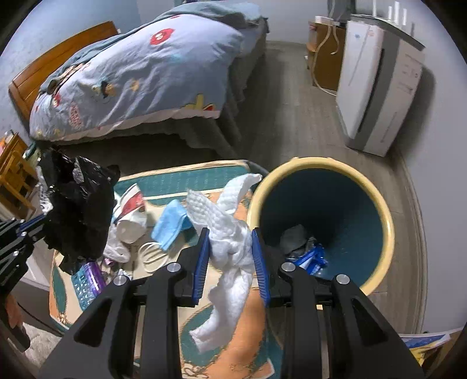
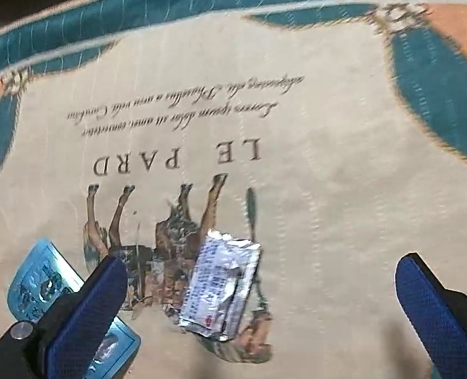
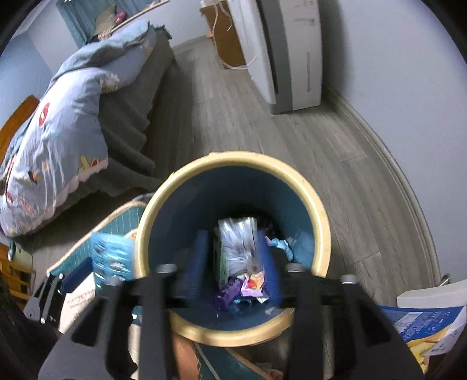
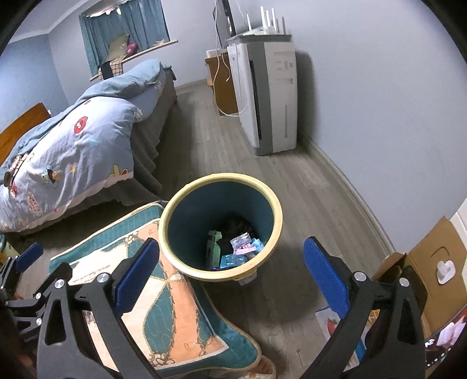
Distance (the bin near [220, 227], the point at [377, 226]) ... 53 cm
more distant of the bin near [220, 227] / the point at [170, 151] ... the point at [170, 151]
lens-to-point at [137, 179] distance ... 62 cm
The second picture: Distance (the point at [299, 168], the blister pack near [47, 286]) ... 18 cm
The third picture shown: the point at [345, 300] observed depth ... 5 cm
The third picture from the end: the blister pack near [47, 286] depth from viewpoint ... 19 cm
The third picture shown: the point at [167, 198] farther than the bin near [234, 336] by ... 12 cm
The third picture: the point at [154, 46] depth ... 88 cm
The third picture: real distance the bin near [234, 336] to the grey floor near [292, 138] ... 60 cm
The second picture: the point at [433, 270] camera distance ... 16 cm
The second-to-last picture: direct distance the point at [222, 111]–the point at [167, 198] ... 63 cm
